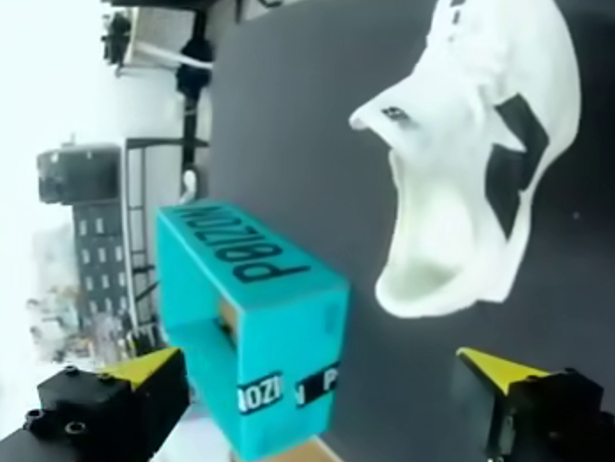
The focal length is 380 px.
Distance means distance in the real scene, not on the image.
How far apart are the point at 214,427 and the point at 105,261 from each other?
5.700ft

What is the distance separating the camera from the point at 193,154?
3.06 m

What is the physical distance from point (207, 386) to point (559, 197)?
0.62 metres

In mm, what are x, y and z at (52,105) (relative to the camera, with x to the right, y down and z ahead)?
(-1944, -918, 2224)

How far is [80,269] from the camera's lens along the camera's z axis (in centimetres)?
240.3

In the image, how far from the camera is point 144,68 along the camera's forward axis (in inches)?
97.03

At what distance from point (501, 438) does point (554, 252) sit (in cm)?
25.0

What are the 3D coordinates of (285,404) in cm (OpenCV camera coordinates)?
(-3.2, 23.7, 47.3)

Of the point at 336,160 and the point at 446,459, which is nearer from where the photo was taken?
the point at 446,459

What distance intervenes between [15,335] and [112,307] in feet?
3.84

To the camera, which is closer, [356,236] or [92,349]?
[356,236]

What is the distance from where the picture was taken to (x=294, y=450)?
190.6cm

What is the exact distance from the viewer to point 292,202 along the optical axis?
0.57m

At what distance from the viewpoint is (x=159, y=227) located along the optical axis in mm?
695

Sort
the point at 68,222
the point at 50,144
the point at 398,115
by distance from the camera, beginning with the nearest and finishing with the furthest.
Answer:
1. the point at 398,115
2. the point at 50,144
3. the point at 68,222

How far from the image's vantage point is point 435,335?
14.63 inches

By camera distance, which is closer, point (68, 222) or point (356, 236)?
point (356, 236)

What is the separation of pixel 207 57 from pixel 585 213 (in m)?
2.91

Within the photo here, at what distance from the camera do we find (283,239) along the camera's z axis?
0.59m

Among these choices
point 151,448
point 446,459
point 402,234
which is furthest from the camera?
point 446,459

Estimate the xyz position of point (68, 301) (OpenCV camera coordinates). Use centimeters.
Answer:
(-210.9, 64.0, 276.2)

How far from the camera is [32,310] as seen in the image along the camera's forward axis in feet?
8.50

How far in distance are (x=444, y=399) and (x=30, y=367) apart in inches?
149.40
